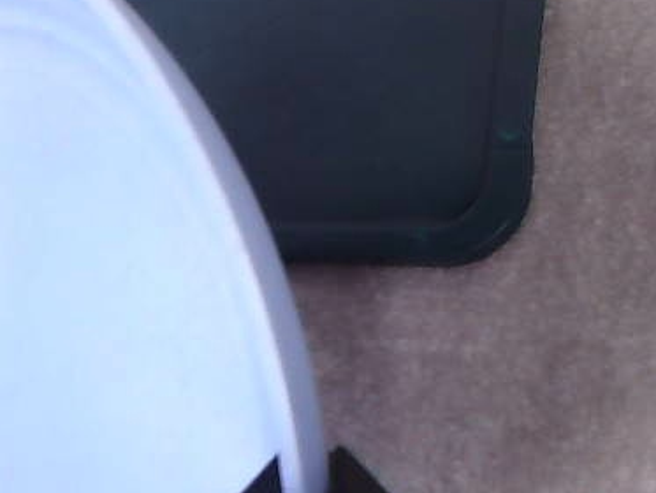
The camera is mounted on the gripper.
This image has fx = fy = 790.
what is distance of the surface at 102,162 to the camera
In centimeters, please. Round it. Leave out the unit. 15
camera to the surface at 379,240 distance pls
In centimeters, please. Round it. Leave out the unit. 26
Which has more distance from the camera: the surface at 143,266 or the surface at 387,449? surface at 387,449
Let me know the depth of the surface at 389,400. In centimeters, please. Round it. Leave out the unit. 25
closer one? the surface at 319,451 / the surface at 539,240 surface at 319,451
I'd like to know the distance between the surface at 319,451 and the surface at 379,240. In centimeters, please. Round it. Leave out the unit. 16
